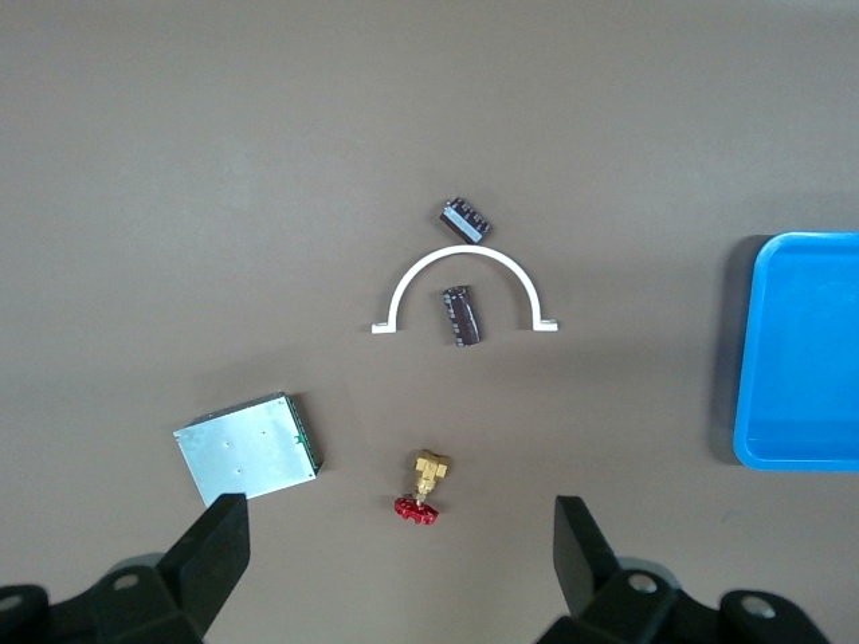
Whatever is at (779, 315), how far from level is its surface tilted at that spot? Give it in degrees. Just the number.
1
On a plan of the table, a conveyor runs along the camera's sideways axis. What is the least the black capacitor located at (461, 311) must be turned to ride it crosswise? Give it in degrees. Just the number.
17
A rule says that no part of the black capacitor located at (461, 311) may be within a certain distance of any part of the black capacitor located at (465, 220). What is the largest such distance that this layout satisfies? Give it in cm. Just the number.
4.7
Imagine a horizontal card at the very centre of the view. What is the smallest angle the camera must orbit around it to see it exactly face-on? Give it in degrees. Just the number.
9
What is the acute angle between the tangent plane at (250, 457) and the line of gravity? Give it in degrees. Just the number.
89
